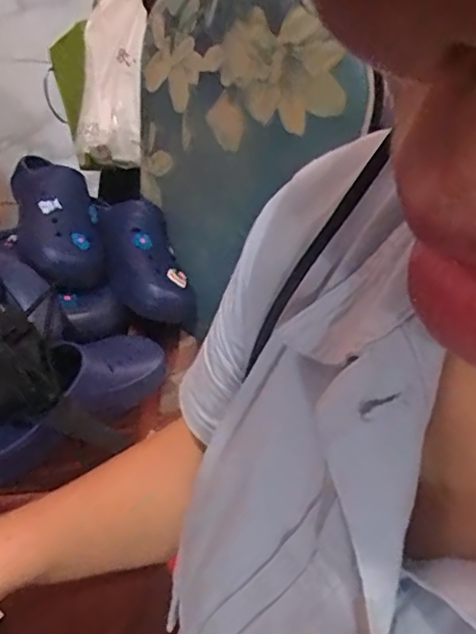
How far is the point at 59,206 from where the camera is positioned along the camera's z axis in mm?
758

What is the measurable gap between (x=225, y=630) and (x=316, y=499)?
0.073 meters

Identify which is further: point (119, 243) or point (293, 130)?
point (119, 243)

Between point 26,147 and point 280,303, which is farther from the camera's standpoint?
point 26,147

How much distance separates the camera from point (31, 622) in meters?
0.414

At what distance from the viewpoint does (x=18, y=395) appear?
558 mm

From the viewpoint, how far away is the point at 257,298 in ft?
0.956

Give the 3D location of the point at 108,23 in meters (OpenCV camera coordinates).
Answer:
(-0.249, -0.561, 1.111)

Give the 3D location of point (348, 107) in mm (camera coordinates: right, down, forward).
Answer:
(113, -214, 603)

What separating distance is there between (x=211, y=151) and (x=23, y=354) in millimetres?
368

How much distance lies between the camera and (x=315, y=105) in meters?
0.628

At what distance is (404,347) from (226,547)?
0.134m

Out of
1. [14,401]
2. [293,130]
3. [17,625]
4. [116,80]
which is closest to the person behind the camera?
[17,625]

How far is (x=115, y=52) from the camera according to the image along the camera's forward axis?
113.5cm

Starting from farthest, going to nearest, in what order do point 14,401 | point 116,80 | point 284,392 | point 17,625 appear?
point 116,80 → point 14,401 → point 17,625 → point 284,392

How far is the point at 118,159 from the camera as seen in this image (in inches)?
47.25

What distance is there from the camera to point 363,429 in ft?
0.544

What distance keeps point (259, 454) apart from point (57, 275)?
0.561m

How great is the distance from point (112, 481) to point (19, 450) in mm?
184

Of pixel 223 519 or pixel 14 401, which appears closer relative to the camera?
pixel 223 519

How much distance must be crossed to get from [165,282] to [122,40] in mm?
607

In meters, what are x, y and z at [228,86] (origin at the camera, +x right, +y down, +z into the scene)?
(-0.012, -0.285, 0.721)

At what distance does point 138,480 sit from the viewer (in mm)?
401
